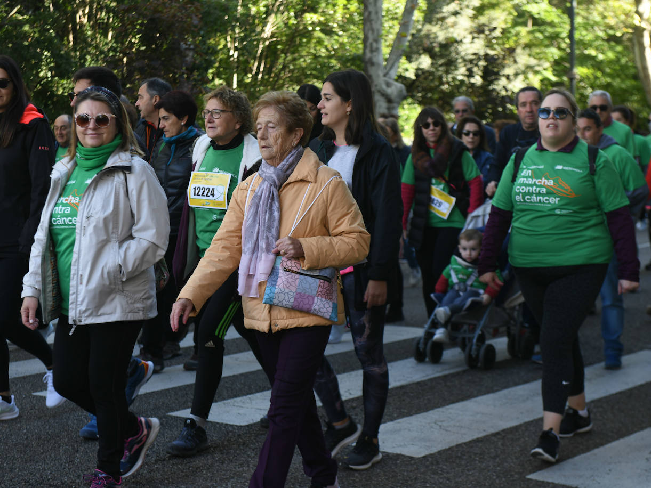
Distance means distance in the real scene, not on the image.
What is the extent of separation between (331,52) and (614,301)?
1709cm

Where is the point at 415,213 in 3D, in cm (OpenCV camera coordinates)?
(82, -28, 849)

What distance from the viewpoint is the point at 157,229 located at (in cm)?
424

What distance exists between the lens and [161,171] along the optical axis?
20.9ft

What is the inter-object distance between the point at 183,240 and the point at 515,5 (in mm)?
35872

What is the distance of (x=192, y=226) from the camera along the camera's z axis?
17.3 ft

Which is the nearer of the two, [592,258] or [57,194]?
[57,194]

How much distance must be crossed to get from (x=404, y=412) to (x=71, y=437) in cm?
217

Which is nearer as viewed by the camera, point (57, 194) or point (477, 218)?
point (57, 194)

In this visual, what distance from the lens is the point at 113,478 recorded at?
4.21m

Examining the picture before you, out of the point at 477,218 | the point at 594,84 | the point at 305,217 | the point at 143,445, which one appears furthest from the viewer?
the point at 594,84

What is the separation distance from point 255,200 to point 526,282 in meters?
2.18

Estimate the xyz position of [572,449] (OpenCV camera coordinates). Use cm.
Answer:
(145, 120, 544)

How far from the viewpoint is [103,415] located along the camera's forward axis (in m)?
4.24

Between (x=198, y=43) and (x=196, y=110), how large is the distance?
9396 mm

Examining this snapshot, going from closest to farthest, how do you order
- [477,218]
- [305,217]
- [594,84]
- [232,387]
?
[305,217] < [232,387] < [477,218] < [594,84]

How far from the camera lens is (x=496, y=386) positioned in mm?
7036

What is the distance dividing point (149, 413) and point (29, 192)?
1588mm

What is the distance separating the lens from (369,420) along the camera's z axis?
193 inches

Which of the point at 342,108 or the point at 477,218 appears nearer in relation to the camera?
the point at 342,108

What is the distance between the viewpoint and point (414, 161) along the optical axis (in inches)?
332

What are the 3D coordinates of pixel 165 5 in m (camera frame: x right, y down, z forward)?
(-2.46, -3.65, 14.16)

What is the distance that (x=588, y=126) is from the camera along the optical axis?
798 centimetres
